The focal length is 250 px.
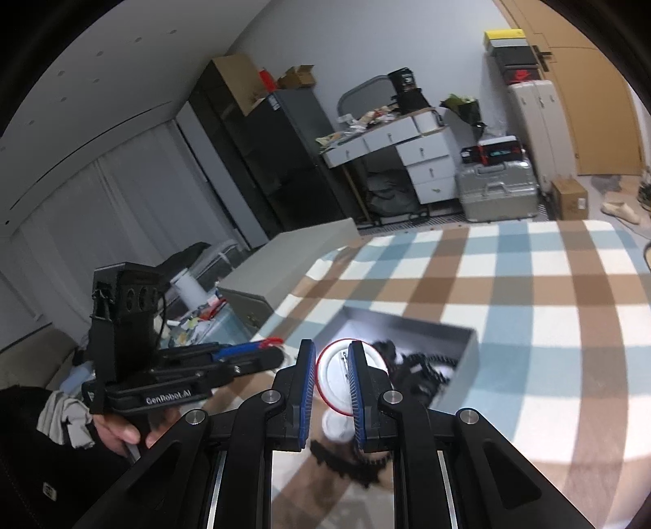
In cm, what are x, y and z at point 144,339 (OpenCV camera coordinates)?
(-15.9, 4.8, 16.4)

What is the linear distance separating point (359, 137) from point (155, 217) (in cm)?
273.2

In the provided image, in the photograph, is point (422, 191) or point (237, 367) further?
point (422, 191)

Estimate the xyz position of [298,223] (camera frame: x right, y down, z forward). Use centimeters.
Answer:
(-35.2, -62.0, 255.1)

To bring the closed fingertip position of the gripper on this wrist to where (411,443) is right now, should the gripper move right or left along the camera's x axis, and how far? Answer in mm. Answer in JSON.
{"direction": "right", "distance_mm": 21}

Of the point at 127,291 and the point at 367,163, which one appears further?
the point at 367,163

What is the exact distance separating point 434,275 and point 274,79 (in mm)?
2674

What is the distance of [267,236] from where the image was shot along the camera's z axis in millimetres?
3057

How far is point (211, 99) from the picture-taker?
77.45 inches

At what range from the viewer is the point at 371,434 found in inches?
2.64

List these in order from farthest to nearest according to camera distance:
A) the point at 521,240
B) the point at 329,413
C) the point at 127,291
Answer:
the point at 521,240, the point at 329,413, the point at 127,291

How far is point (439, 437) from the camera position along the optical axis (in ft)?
0.207

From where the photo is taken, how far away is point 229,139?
2276 mm

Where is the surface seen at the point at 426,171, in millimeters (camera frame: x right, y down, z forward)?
(625, -744, 1480)

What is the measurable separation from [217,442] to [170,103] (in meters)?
3.587

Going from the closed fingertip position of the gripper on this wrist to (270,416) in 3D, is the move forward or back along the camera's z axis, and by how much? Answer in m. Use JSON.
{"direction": "back", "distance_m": 0.058}

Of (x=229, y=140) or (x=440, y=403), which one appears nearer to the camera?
(x=440, y=403)

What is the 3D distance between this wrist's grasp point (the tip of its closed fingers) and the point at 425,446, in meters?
0.078

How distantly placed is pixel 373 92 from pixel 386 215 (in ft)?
3.504

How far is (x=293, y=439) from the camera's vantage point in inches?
2.55

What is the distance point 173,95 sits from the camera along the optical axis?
1.895 m

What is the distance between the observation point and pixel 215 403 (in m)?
0.372

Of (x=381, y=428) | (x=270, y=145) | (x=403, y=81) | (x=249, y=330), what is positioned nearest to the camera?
(x=381, y=428)

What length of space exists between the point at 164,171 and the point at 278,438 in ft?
12.161

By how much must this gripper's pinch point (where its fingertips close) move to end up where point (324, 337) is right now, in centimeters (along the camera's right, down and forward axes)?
(-1.2, 3.2, 18.4)

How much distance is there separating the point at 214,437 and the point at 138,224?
3540 millimetres

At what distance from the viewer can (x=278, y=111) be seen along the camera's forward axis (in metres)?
1.684
